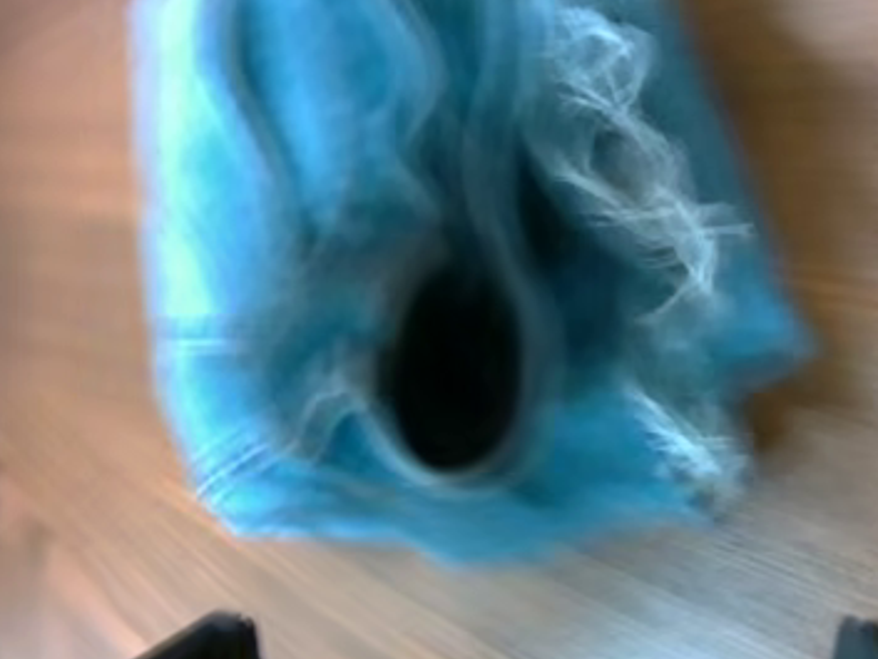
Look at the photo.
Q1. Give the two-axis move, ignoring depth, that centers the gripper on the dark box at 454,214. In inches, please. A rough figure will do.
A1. Not in frame.

